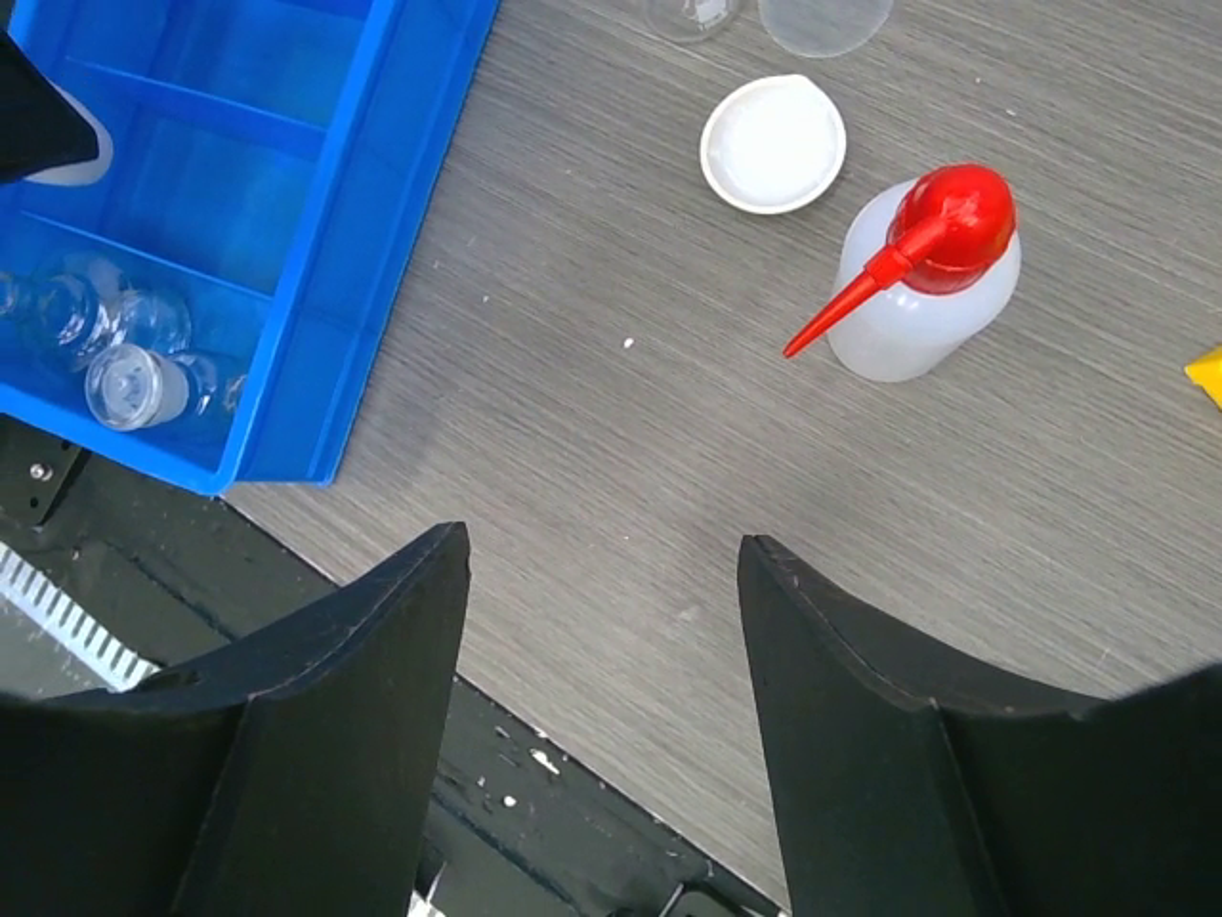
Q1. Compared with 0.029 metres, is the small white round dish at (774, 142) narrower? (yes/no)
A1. No.

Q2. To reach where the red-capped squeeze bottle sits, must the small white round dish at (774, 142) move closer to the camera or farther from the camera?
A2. Closer.

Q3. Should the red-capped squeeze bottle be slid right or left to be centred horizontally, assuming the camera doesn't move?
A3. Left.

